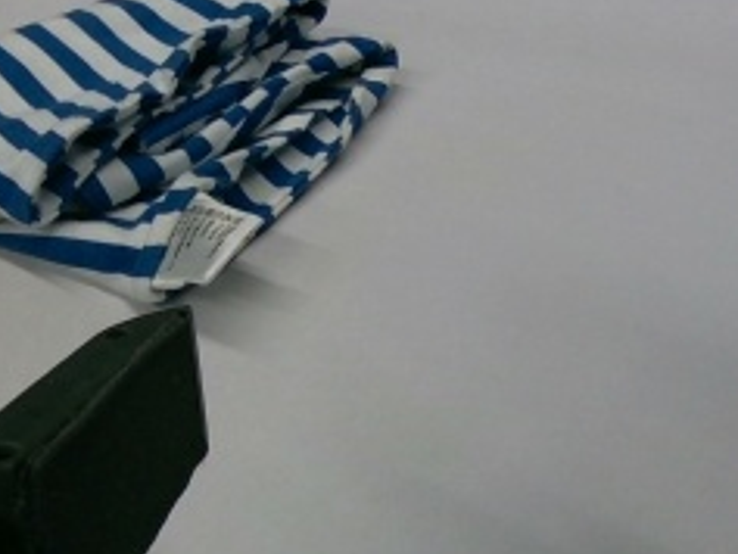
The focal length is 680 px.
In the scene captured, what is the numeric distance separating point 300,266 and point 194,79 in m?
0.095

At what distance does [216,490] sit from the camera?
0.155 meters

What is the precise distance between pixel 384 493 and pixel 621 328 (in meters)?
0.073

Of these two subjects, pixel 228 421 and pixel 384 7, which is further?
pixel 384 7

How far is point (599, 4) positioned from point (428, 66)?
0.300 ft

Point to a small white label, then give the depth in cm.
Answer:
[207,244], 18.9 cm

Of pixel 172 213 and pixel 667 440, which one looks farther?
pixel 172 213

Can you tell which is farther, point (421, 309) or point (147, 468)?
point (421, 309)

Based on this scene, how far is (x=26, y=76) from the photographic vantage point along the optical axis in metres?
0.259

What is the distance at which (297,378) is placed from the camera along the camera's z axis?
0.571 feet

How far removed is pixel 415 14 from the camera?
1.050ft

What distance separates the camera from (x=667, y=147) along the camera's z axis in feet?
0.715

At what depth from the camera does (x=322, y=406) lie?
166 millimetres

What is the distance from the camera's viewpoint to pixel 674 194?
0.201 metres

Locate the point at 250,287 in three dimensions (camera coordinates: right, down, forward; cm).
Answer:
(-3.4, 0.3, 20.1)

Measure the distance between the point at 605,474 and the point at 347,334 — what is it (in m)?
0.075

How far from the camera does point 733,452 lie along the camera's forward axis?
138mm

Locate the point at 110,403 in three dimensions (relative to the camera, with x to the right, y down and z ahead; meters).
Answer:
(-0.027, 0.013, 0.073)
